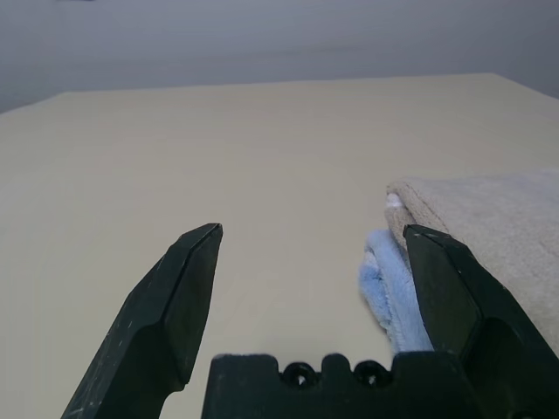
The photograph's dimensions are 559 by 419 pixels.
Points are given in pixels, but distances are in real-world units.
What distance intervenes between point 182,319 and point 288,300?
148 millimetres

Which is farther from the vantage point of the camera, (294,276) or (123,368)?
(294,276)

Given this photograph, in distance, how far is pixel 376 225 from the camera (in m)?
0.30

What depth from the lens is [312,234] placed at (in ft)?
0.96

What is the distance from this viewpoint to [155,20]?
0.71m

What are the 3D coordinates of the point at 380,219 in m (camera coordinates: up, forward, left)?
(-0.008, 0.313, -0.094)

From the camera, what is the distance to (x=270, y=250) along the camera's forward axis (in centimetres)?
27.6

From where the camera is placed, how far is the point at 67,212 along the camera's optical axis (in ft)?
1.11

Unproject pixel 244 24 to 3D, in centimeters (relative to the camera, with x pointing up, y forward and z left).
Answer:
(39.1, 71.5, 6.9)

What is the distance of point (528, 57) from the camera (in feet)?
2.46

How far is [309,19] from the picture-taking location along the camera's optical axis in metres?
0.71

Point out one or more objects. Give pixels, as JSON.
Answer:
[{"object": "light blue towel", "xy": [388, 292]}]

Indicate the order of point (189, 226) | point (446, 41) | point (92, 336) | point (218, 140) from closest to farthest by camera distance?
point (92, 336) → point (189, 226) → point (218, 140) → point (446, 41)

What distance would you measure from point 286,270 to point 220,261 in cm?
5.2

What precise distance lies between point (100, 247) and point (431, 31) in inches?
30.07

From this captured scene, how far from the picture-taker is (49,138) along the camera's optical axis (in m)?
0.55

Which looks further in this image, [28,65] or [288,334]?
[28,65]

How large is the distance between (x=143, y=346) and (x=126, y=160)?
429mm
